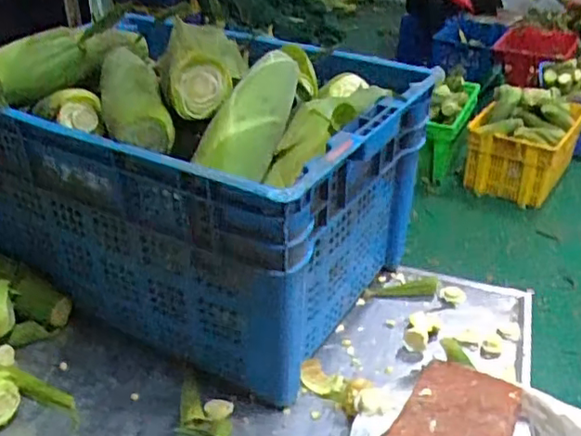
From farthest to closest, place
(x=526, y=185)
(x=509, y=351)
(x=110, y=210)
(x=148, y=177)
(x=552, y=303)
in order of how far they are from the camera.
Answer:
(x=526, y=185) → (x=552, y=303) → (x=509, y=351) → (x=110, y=210) → (x=148, y=177)

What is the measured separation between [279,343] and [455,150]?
6.935 feet

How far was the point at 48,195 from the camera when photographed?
0.735m

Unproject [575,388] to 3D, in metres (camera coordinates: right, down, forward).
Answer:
(0.842, 0.503, 1.802)

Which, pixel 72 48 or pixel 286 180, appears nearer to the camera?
pixel 286 180

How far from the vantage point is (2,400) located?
66.6 centimetres

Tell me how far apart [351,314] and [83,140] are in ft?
1.442

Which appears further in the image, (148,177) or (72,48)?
(72,48)

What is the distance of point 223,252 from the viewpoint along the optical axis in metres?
0.612

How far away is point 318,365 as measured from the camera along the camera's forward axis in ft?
2.571

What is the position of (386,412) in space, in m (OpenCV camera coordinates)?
(0.108, 0.218, 0.685)

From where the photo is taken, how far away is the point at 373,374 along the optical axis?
76.3cm

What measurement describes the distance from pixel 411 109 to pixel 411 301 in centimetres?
28.7

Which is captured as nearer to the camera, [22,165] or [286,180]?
[286,180]

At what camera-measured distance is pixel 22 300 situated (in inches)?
32.07

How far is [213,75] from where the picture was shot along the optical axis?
0.624 m

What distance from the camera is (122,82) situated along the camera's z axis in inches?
26.56

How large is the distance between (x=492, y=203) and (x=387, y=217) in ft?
6.329

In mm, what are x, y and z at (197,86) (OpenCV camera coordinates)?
(-96, -135, 627)

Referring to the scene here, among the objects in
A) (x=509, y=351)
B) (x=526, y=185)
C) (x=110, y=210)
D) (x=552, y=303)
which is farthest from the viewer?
(x=526, y=185)

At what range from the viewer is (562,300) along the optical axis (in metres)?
2.165

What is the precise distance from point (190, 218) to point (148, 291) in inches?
6.40

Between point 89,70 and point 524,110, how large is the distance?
2282 mm
